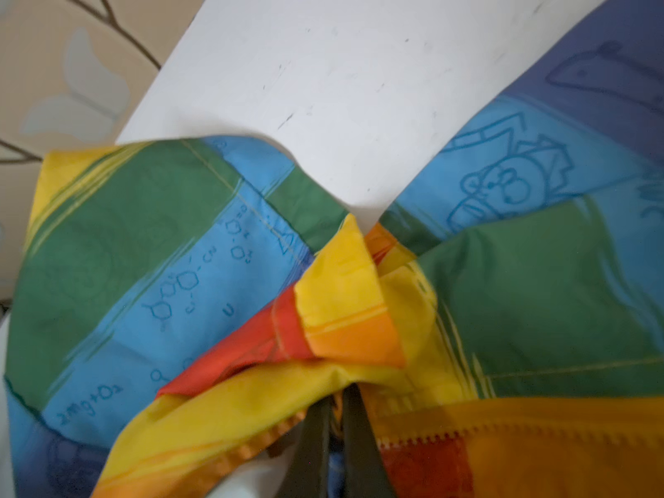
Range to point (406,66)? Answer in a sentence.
In this image, the depth of point (406,66) is roughly 135 mm.

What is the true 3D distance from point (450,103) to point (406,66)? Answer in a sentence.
The actual distance between point (450,103) and point (406,66) is close to 31 mm.

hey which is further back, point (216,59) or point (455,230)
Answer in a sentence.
Of point (216,59) and point (455,230), the one with the larger depth is point (216,59).

